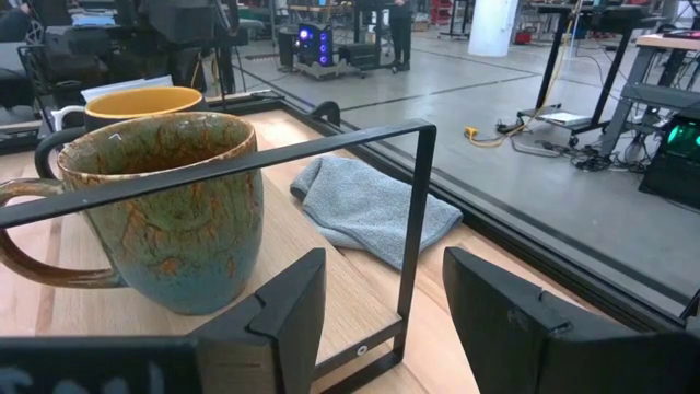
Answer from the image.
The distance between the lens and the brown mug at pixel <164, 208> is 7 inches.
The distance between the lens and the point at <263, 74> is 190 inches.
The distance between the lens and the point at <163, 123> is 9 inches.
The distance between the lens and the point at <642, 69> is 97 inches.
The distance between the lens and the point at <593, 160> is 105 inches.
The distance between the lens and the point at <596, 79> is 171 inches.
